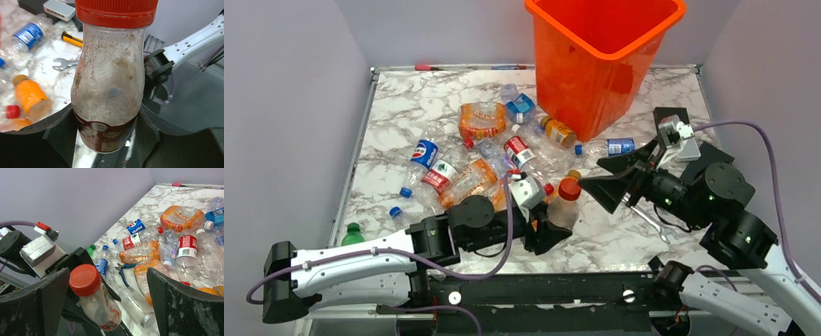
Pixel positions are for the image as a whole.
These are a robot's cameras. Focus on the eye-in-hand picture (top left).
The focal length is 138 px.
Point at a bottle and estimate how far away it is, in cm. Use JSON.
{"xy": [109, 87], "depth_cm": 8.2}
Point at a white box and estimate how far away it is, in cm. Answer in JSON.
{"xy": [59, 8], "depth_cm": 52.9}
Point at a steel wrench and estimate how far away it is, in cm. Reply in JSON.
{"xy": [65, 64], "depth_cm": 45.5}
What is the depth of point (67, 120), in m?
0.098
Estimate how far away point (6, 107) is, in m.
0.305
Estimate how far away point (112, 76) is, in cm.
7.9
